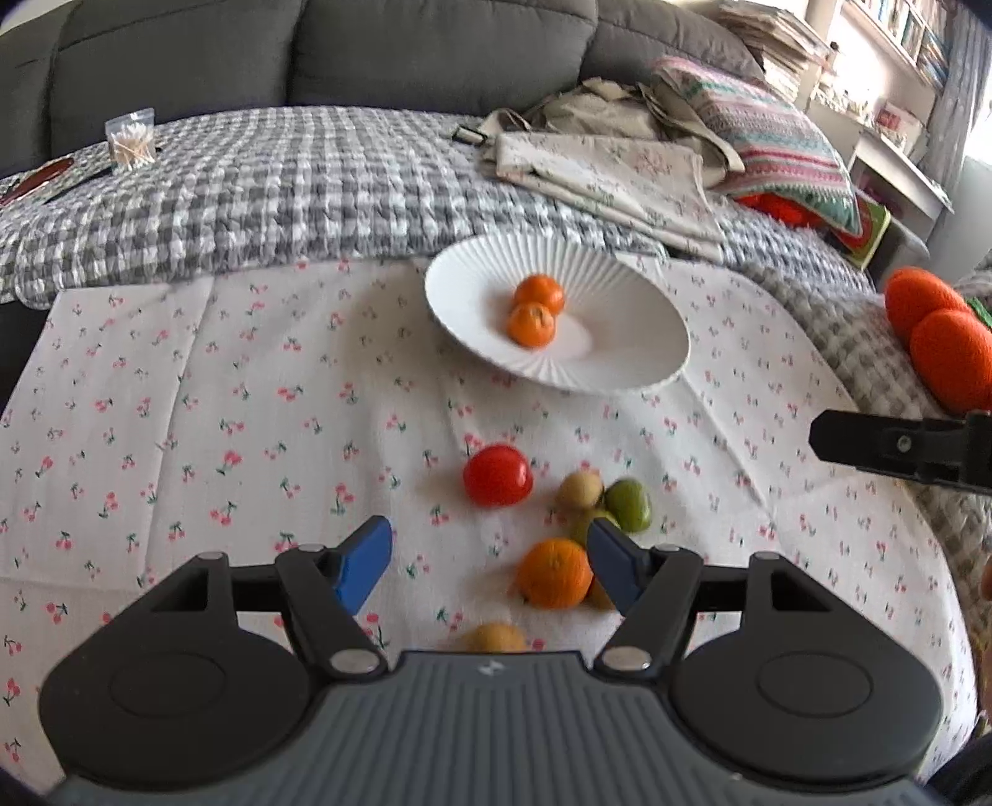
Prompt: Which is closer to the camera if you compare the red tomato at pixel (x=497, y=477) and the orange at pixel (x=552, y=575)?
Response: the orange

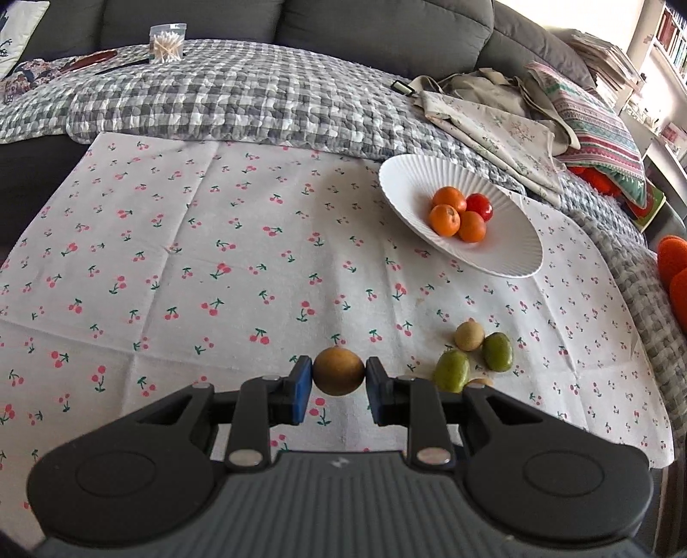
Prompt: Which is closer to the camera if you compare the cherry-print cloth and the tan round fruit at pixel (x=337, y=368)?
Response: the tan round fruit

